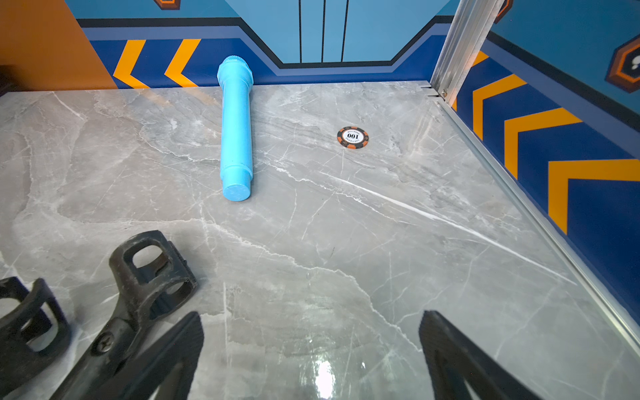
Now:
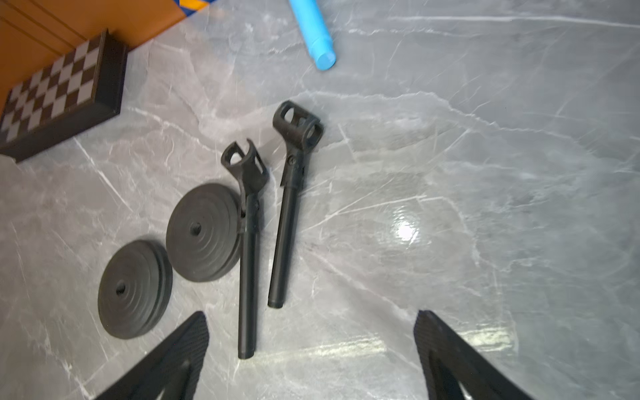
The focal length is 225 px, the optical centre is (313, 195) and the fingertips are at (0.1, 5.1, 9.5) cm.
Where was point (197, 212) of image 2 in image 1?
out of view
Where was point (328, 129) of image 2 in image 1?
[206, 287]
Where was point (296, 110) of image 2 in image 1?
[162, 249]
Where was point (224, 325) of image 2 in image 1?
out of view
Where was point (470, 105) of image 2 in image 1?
[395, 311]
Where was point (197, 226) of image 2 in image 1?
out of view
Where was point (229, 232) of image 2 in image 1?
out of view
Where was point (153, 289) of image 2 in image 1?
out of view
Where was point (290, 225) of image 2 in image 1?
out of view
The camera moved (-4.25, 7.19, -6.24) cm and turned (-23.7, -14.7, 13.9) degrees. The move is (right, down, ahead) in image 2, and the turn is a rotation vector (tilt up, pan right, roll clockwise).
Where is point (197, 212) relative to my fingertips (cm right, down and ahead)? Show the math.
In image 1: out of view, so can't triangulate
Estimated depth: about 26.8 cm
Right of the camera: about -13.9 cm
Down from the camera: about 1.9 cm
Offset = (right, down, depth) - fingertips = (-13.9, 1.9, 26.8) - (0.1, 5.1, 9.5) = (-14.0, -3.2, 17.3) cm
Between the fingers? no
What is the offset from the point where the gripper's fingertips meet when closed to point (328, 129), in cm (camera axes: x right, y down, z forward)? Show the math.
In image 1: (206, 287)
Lens distortion: small, but non-square pixels can throw off triangulation
Estimated depth: about 26.3 cm
Right of the camera: about 1.7 cm
Down from the camera: about -7.2 cm
Offset = (right, down, depth) - fingertips = (1.7, -7.2, 26.3) - (0.1, 5.1, 9.5) = (1.6, -12.3, 16.8) cm
Between the fingers? no
